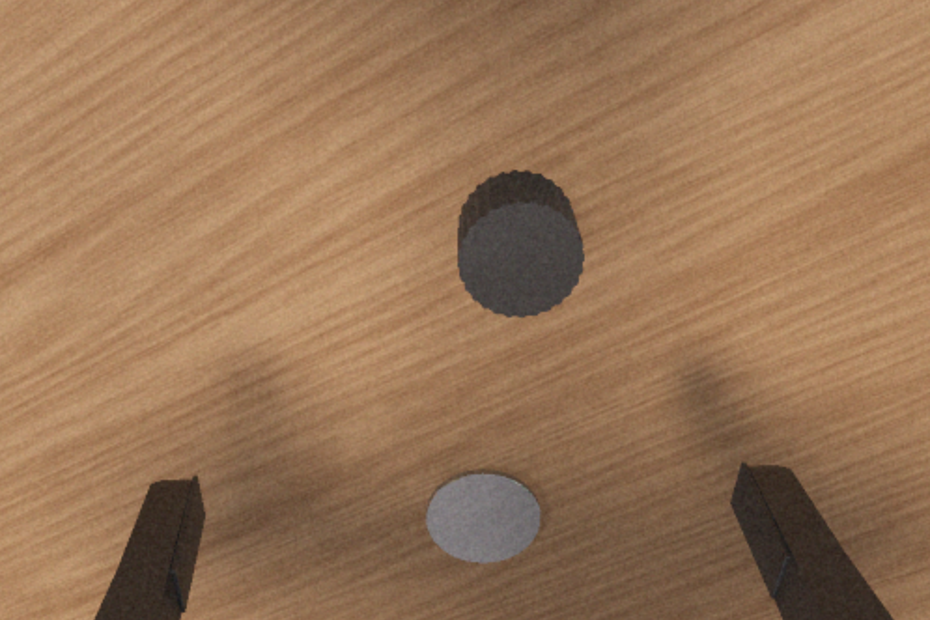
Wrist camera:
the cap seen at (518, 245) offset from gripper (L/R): right: 0.010 m
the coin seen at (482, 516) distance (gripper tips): 0.063 m
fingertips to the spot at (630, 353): 0.057 m
